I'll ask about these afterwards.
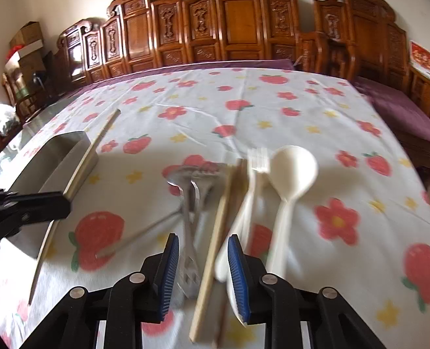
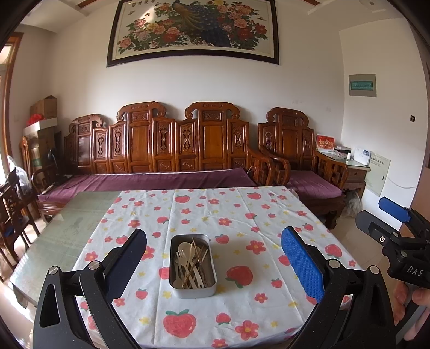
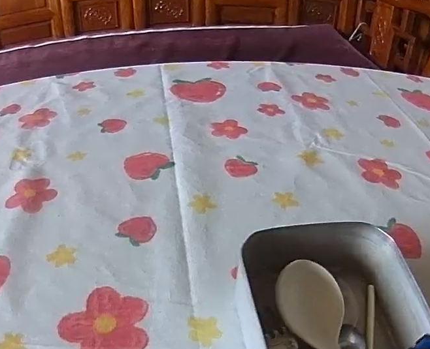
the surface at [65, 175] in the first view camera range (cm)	22.3
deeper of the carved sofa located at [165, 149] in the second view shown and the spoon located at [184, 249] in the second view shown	carved sofa
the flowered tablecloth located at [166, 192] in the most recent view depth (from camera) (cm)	39.3
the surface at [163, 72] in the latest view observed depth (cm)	63.0
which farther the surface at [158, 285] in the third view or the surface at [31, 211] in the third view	surface at [31, 211] in the third view
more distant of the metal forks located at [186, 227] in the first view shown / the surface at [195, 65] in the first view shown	surface at [195, 65] in the first view shown
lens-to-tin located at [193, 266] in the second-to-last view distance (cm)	42.3
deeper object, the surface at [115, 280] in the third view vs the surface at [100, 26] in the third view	surface at [100, 26] in the third view
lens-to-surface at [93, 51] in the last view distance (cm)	102.8
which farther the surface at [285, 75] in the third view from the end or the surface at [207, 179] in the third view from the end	surface at [285, 75] in the third view from the end
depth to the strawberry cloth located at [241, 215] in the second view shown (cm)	72.2
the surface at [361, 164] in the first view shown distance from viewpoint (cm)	22.9
